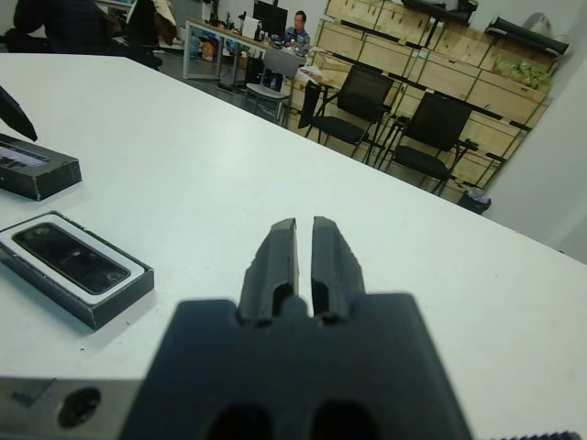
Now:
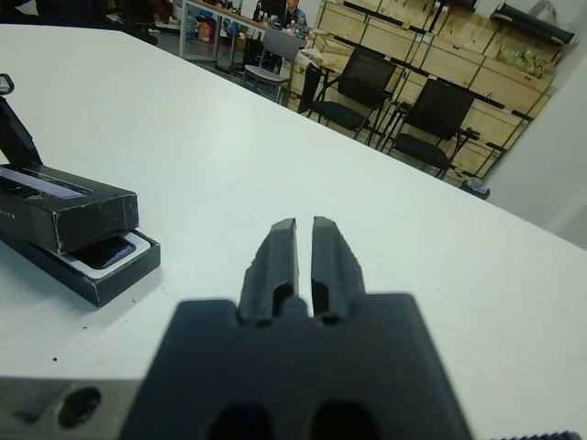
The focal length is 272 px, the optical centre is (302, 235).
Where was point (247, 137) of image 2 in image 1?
[243, 158]
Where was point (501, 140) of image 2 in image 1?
[500, 150]
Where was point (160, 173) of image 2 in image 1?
[157, 196]
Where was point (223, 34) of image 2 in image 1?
[225, 53]
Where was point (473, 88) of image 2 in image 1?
[470, 100]
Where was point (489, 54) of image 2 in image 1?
[485, 67]
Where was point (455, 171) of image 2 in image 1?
[455, 182]
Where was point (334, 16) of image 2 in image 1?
[332, 34]
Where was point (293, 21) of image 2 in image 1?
[293, 40]
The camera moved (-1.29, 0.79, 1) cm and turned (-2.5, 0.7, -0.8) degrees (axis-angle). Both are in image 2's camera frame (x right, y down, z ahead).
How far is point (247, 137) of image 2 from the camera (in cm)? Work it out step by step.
Match in image 1: (243, 158)
Lens distortion: small
Without the rotation = (243, 158) rotated by (2.5, -0.7, 0.8) degrees = (240, 144)
Disparity in x = 240 − 247 = -7 px, too small to triangulate
Depth by eye ≈ 45.4 cm
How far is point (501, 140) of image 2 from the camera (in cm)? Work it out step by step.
Match in image 1: (500, 150)
Lens distortion: small
Without the rotation = (500, 150) rotated by (2.5, -0.7, 0.8) degrees = (499, 140)
Disparity in x = 499 − 501 = -2 px, too small to triangulate
Depth by eye ≈ 276.2 cm
